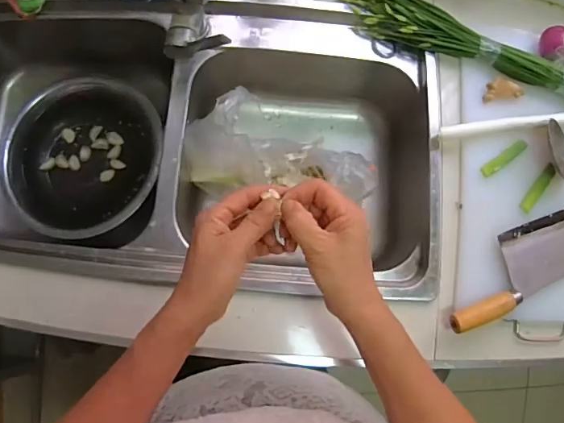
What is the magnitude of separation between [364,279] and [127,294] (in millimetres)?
331

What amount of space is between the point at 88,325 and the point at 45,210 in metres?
0.271

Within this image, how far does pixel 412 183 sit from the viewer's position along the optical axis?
2.537 feet

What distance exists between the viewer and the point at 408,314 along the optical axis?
24.71 inches

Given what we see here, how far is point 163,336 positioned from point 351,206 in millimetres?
187

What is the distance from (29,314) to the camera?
1.932 feet

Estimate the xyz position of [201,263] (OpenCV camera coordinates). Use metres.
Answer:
(-0.064, 0.042, 0.391)

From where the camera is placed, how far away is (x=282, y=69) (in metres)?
0.760

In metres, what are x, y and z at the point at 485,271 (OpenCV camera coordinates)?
(0.270, 0.081, 0.619)

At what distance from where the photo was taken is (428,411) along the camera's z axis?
38.4 cm

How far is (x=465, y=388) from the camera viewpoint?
52.32 inches

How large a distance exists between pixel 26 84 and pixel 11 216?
0.251m

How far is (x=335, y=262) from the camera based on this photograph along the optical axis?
1.307 feet

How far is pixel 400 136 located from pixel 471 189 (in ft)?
0.598

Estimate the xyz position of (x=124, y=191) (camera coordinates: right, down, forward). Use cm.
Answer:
(-26.2, -3.3, 79.8)

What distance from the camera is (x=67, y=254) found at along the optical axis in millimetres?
609

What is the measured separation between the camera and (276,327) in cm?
64.0
